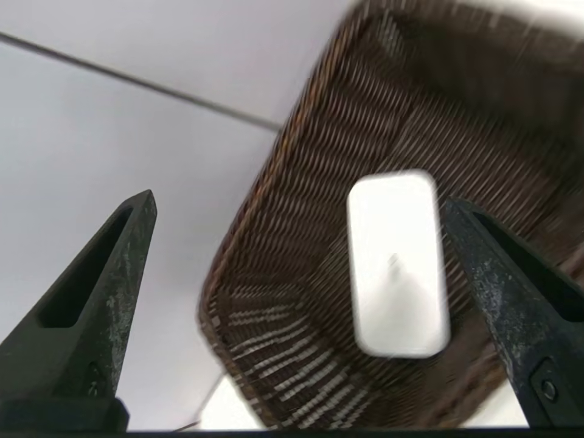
Could you estimate how far the surface at [414, 178] is from the camera? I need it in cm. Answer: 28.2
Could you estimate how far the surface at [344, 100] is from the camera? I need it in cm. Answer: 29.5
Could you estimate how far the surface at [545, 36] is from the camera? I need it in cm. Answer: 19.7
Could you estimate how far the surface at [407, 204] is from the camera? I need it in cm. Answer: 28.4
Could you estimate how far the surface at [399, 263] is from the camera? I need it in cm. Answer: 28.6
Could you estimate how far the surface at [62, 225] is from the camera? I need it in cm. Answer: 24.0
